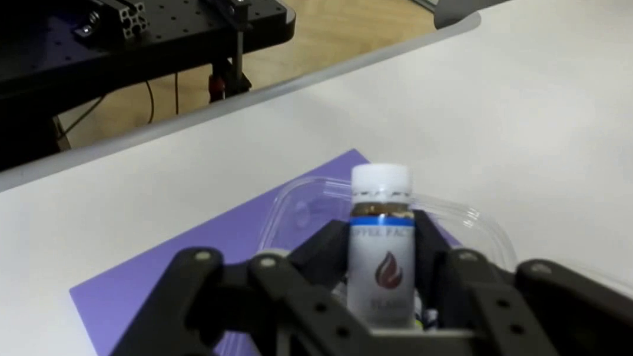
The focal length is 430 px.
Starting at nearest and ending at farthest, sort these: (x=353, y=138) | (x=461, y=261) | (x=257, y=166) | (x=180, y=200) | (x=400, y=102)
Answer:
(x=461, y=261)
(x=180, y=200)
(x=257, y=166)
(x=353, y=138)
(x=400, y=102)

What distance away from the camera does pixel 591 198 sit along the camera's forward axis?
413 mm

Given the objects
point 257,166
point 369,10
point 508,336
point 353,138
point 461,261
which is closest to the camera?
point 508,336

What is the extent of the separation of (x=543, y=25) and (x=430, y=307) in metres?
0.65

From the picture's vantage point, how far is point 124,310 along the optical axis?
10.66 inches

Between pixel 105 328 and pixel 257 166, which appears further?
pixel 257 166

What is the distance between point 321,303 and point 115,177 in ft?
1.00

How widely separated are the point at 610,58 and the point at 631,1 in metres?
0.25

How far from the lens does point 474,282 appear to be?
112 mm

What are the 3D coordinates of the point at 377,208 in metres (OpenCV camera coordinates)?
(0.022, 0.011, 0.156)

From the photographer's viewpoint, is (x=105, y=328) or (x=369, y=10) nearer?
(x=105, y=328)

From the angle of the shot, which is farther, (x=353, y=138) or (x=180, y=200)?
(x=353, y=138)

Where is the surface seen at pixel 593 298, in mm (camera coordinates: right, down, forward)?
(69, 30, 110)

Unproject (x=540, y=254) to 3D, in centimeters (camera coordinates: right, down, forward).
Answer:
(18.1, 6.2, 35.7)

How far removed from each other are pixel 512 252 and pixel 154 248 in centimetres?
28.0

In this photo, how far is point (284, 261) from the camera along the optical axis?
0.401 ft

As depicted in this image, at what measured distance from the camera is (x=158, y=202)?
0.34 m

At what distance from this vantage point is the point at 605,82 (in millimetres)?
569

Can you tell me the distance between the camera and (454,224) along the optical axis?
36.7 centimetres

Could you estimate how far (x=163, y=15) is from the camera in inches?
19.91

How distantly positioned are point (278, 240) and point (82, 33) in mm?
320

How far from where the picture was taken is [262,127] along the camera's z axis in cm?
42.0

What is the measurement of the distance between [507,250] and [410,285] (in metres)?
0.24
